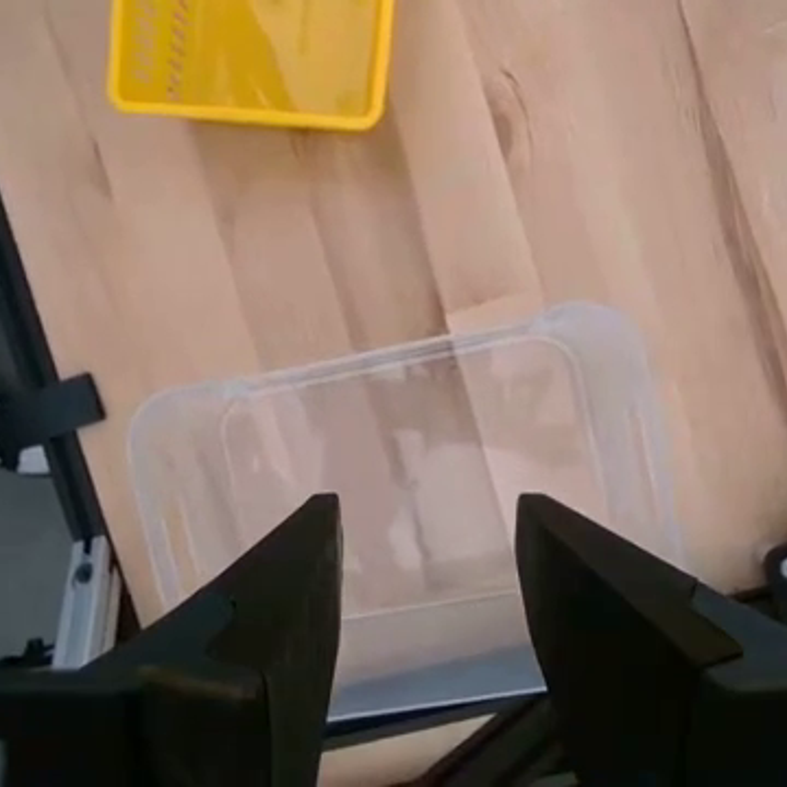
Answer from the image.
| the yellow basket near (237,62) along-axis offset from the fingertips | 275mm |
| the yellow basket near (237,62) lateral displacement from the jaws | left: 74mm |
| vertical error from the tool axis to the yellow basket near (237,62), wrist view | up: 87mm |
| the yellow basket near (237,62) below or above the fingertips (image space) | above |
